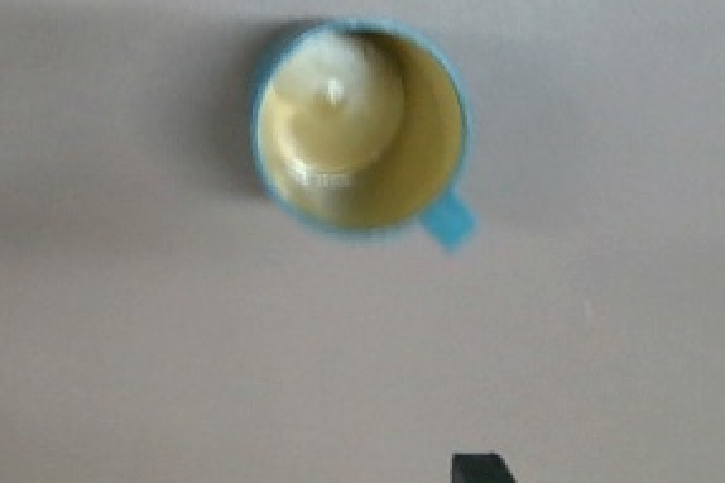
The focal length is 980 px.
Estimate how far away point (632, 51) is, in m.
0.45
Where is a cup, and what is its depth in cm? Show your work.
Pixel: (359, 112)
Opposite edges: (362, 18), (362, 236)
Size in the image = 236 - 18 = 218 px
Actual size ≈ 9.5 cm
Depth = focal length × actual size / size in the image = 980 × 9.5 / 218 = 42.7 cm
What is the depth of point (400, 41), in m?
0.43
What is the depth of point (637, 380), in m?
0.47
